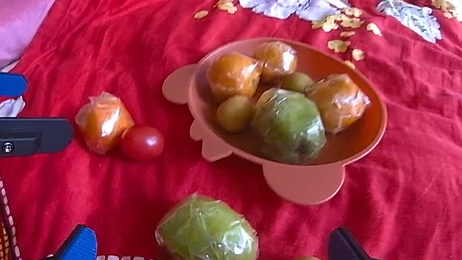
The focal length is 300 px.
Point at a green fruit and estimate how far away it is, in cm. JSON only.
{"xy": [288, 124], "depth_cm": 16.9}
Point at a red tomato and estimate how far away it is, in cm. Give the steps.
Pixel: (141, 143)
Opposite edges: (142, 126), (142, 161)
Span in the image = 161 − 126 = 35 px
True span ≈ 2.4 cm
Distance from the camera = focal length × true span / span in the image = 300 × 2.4 / 35 = 20.6 cm
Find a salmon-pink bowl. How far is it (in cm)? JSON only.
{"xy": [306, 184], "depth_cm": 15.7}
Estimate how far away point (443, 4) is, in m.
0.33
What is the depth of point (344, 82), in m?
0.19
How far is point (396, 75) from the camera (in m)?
0.23
